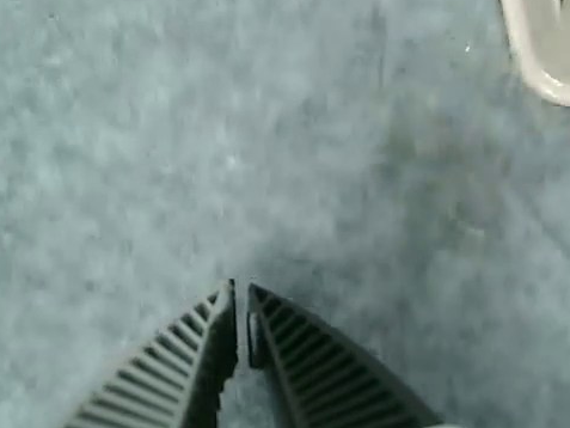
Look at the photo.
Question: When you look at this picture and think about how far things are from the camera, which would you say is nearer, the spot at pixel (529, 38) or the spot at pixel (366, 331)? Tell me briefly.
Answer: The spot at pixel (366, 331) sits closer.

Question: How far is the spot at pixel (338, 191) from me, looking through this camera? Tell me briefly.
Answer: It's 167 mm away.

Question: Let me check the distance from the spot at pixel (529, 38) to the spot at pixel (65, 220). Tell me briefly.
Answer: Around 163 mm, point to point.

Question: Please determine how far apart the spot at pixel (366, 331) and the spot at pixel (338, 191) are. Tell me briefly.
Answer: 43 mm or so.

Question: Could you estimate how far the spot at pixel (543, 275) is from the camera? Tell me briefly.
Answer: The depth is 157 mm.

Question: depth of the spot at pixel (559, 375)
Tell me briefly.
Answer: Roughly 149 mm.

